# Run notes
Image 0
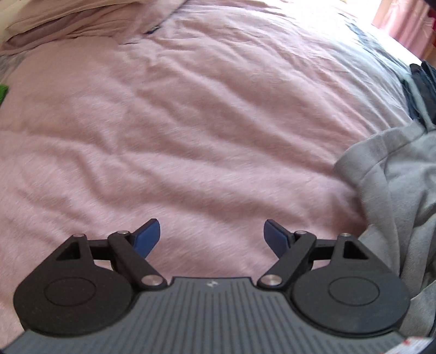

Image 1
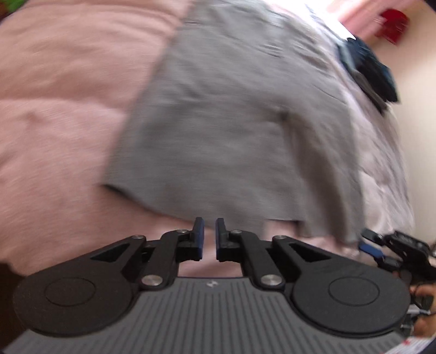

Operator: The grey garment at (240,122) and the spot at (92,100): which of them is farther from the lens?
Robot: the grey garment at (240,122)
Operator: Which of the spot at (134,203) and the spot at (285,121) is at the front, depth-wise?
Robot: the spot at (134,203)
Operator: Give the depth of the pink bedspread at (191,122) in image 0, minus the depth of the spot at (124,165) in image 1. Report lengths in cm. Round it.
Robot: 6cm
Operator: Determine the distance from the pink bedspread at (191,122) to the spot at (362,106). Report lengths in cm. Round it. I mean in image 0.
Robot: approx. 30cm
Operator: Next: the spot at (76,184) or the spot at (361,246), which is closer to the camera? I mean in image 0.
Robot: the spot at (361,246)
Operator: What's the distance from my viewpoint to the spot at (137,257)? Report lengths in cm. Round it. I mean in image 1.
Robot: approx. 8cm
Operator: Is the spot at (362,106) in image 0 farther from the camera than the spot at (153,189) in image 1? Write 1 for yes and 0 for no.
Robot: 1
